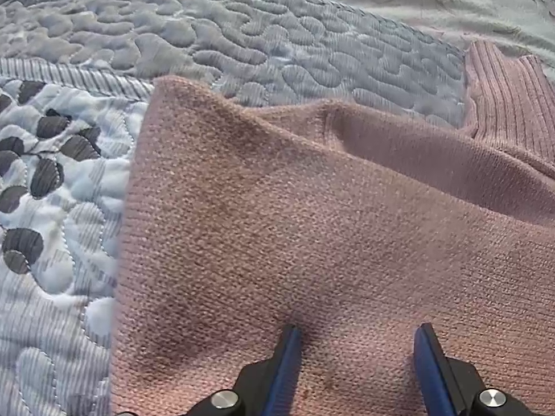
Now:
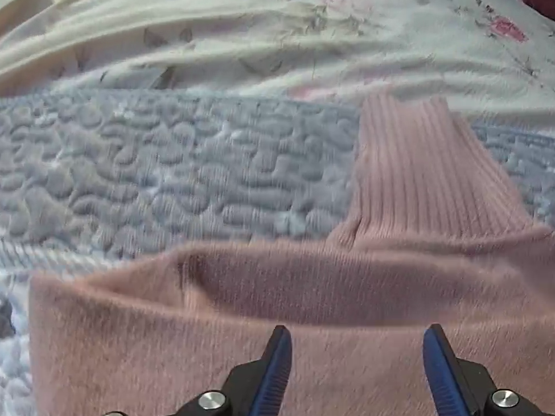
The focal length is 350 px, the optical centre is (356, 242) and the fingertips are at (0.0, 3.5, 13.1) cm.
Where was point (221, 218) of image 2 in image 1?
[352, 96]
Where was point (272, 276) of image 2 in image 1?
[411, 147]
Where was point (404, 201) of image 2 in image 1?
[514, 123]
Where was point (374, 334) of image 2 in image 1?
[500, 216]
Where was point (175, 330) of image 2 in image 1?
[325, 163]
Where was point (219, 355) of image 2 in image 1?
[370, 195]
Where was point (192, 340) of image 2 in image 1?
[343, 176]
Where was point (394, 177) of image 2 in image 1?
[505, 103]
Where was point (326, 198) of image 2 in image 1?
[442, 109]
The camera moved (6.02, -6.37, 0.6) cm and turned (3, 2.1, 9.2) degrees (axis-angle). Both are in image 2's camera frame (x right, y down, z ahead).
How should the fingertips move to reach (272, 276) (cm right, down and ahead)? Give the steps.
In image 1: (411, 147)
Lens distortion: small
Corrected for the turn = (411, 147) rotated by (-3, -2.1, -9.2) degrees = (383, 160)
Disparity in y = 160 - 276 = -116 px
Pixels from centre = 160 - 242 = -82 px
Depth = (focal length * move down - pixels from centre * move ahead) / disparity = (350 * (-6.37) - (-82) * 0.6) / (-116) = (-2229.5 - (-49.2)) / (-116) = -2180.3 / (-116) = 18.8 cm
Right of the camera = (x - centre x) * depth / focal length = (272 - 356) * 18.8 / 350 = -4.5 cm
Down from the camera = (y - centre y) * depth / focal length = (276 - 242) * 18.8 / 350 = 1.8 cm
Offset = (right, down, depth) - fingertips = (-4.5, 1.8, 18.8) - (0.0, 3.5, 13.1) = (-4.5, -1.7, 5.7) cm
Between the fingers? no
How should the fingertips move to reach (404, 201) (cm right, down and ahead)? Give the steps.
In image 1: (514, 123)
Lens distortion: too large to triangulate
Depth by eye: about 22.7 cm
Right of the camera = (x - centre x) * depth / focal length = (404 - 356) * 22.7 / 350 = 3.1 cm
Down from the camera = (y - centre y) * depth / focal length = (201 - 242) * 22.7 / 350 = -2.7 cm
Offset = (right, down, depth) - fingertips = (3.1, -2.7, 22.7) - (0.0, 3.5, 13.1) = (3.1, -6.2, 9.6) cm
Between the fingers? no
